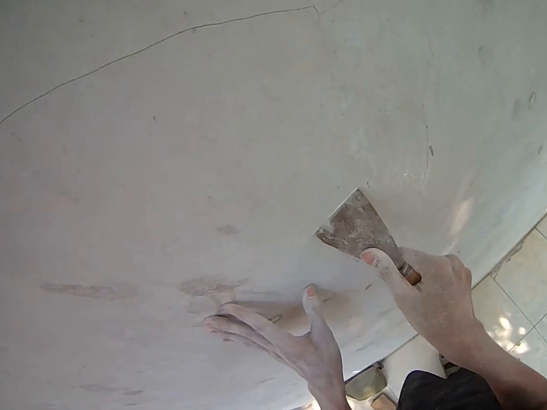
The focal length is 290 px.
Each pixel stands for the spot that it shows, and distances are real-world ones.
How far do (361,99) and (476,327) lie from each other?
0.233 m

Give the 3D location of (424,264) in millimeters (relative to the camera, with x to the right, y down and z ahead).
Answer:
(132, 54, 231)

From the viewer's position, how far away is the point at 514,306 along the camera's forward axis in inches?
41.00

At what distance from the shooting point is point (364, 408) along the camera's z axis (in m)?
1.233

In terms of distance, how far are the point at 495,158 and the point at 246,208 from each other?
0.350m

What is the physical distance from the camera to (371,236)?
0.246m

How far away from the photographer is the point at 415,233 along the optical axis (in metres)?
0.354

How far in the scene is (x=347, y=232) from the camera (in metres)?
0.248

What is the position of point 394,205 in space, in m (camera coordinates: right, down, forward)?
(0.124, 0.000, 0.284)

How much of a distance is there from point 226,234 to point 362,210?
0.115 m

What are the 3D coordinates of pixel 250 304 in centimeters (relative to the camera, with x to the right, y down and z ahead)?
(-2.7, 10.2, 29.3)

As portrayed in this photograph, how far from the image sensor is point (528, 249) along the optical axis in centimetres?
110.4

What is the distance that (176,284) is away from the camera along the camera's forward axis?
0.720 feet

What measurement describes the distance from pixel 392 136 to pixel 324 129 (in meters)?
0.067

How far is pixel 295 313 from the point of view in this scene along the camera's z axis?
1.162ft

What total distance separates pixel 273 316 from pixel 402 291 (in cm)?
16.7

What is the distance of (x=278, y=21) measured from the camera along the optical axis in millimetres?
120
